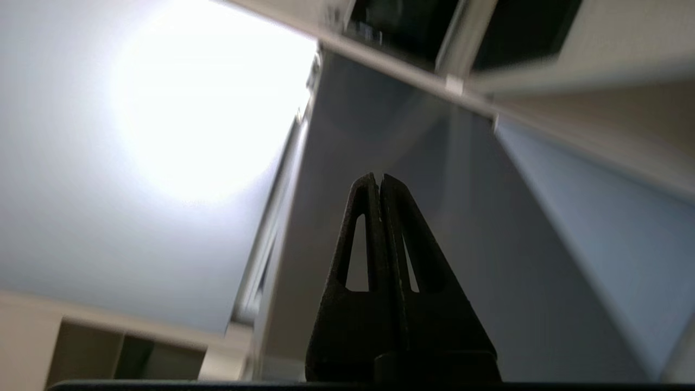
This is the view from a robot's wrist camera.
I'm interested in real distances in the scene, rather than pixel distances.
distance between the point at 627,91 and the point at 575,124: 16.5 centimeters
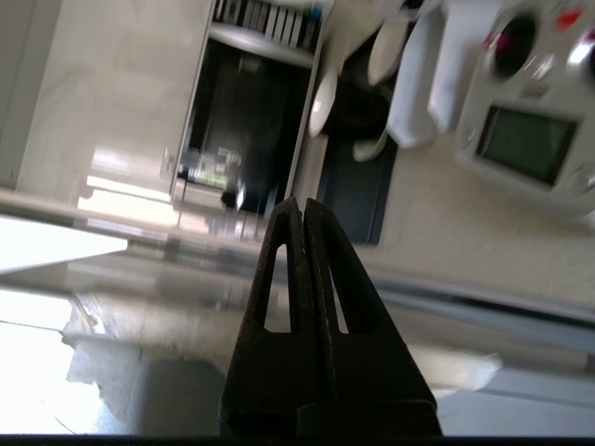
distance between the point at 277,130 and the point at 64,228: 54.0 centimeters
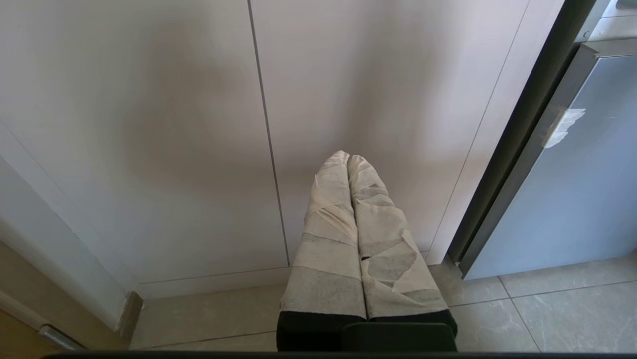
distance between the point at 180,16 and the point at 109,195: 42.5 centimeters
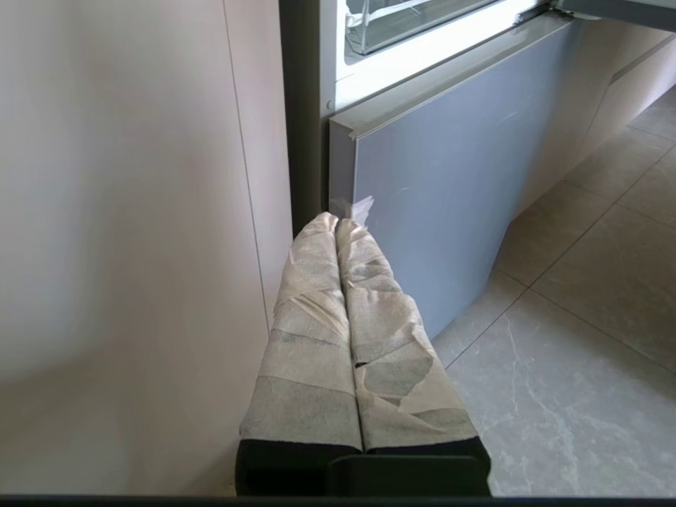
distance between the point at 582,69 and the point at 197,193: 111.7 centimeters
